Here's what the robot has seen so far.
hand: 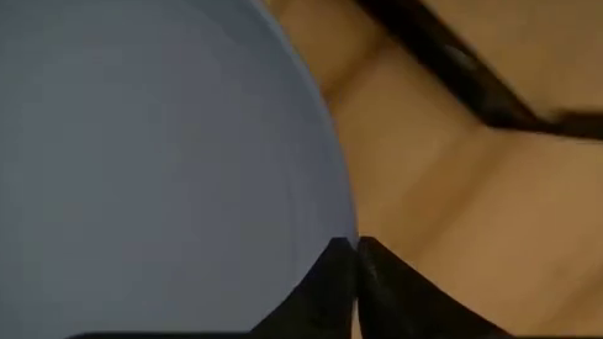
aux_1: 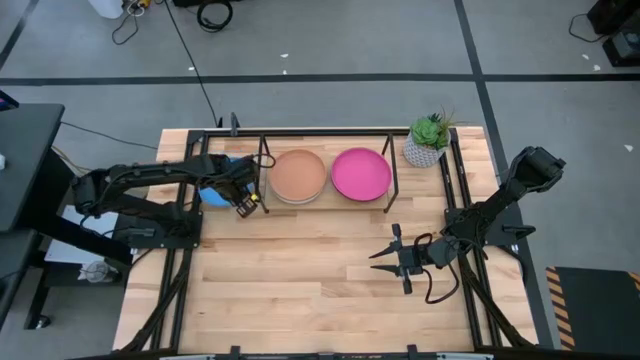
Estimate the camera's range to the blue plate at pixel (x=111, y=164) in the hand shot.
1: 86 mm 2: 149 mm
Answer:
2
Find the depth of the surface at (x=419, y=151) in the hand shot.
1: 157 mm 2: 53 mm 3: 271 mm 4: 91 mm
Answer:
1
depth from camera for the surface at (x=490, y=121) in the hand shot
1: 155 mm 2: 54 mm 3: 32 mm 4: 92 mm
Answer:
1
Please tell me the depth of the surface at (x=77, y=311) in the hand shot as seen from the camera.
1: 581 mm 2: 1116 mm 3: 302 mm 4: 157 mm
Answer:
4
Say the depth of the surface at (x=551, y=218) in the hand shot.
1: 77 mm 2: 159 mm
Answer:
2
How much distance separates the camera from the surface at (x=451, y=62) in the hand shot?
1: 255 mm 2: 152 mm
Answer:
2
